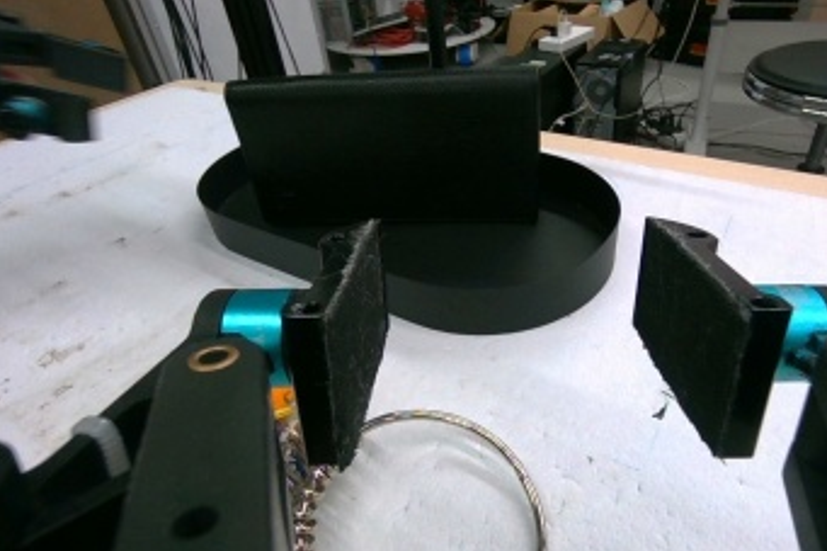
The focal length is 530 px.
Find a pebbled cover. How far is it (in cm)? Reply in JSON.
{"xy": [389, 146], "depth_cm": 32.1}
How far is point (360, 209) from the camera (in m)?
0.349
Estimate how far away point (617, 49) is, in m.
1.691
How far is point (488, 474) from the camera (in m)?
0.205
